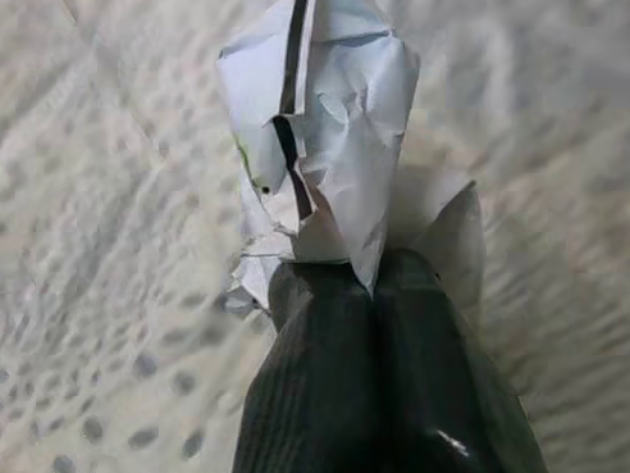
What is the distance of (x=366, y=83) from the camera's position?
80 mm

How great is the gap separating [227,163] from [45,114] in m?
0.104

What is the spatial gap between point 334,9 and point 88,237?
0.507 ft

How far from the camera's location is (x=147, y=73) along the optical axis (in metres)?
0.265

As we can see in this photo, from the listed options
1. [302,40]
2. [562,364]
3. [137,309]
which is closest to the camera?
[302,40]

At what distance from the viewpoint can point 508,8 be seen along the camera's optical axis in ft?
0.872

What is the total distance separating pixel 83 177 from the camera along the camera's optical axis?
22.3 centimetres

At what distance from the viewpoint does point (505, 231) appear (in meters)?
0.181

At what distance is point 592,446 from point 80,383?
0.495 feet

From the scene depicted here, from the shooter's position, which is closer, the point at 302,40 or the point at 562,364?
the point at 302,40

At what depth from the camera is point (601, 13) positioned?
256 mm

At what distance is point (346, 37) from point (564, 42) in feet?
0.676

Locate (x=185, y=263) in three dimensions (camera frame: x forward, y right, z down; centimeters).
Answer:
(18.9, -4.7, 1.0)

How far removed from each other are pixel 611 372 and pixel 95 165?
8.22 inches

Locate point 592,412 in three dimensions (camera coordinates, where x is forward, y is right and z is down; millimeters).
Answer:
(140, 76, 48)

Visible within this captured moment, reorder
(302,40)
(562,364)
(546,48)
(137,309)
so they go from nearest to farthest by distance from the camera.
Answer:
(302,40)
(562,364)
(137,309)
(546,48)

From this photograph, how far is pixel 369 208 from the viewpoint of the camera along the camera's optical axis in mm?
77

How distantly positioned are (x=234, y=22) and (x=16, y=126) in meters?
0.123

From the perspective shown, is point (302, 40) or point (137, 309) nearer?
point (302, 40)

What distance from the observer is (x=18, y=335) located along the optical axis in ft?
0.583

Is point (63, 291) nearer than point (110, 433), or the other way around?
point (110, 433)

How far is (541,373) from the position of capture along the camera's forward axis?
0.148m

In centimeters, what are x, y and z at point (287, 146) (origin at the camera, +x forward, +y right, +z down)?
(8.0, -0.4, -1.4)
